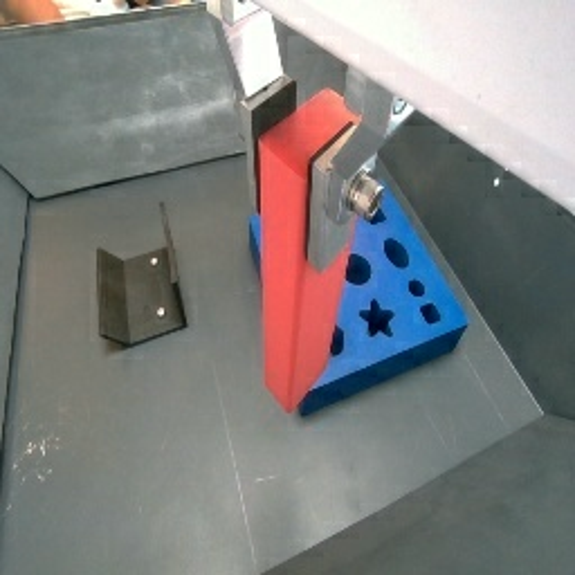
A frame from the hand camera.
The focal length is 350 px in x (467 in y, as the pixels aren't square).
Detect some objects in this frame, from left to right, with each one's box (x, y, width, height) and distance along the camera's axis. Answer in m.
1. black metal bracket: [97, 202, 89, 144], 0.502 m
2. blue shape sorter board: [249, 189, 218, 227], 0.449 m

